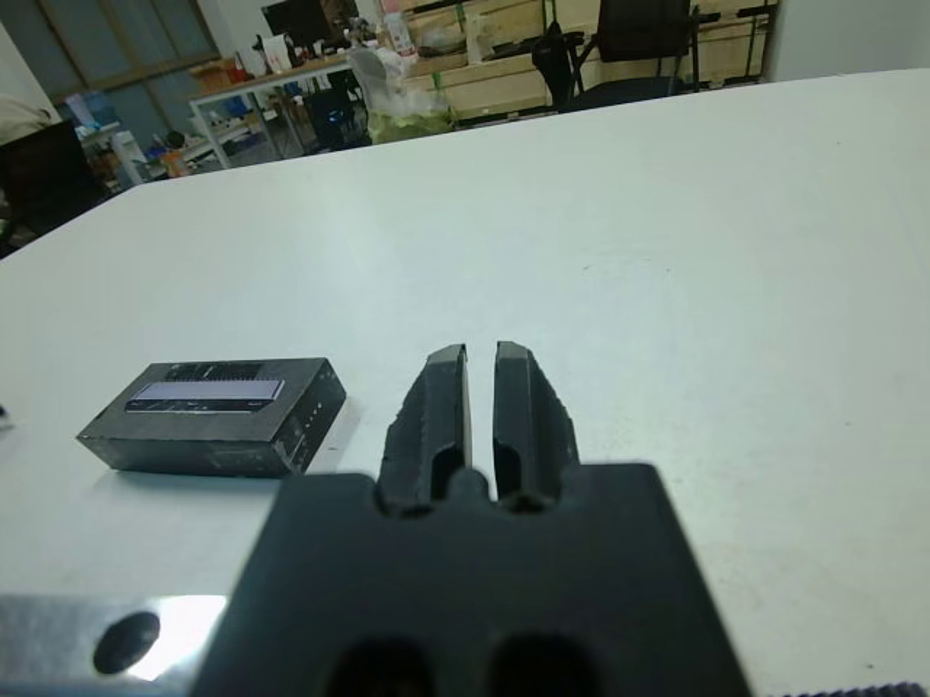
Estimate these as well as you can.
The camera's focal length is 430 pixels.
Q1. Along its longest axis, how long is the box? Reply in plain English.
A1. 0.124 m, roughly.

Q2. Please tell me the depth of the box as seen from the camera. Reply in plain English.
A2. Its depth is about 0.189 m.

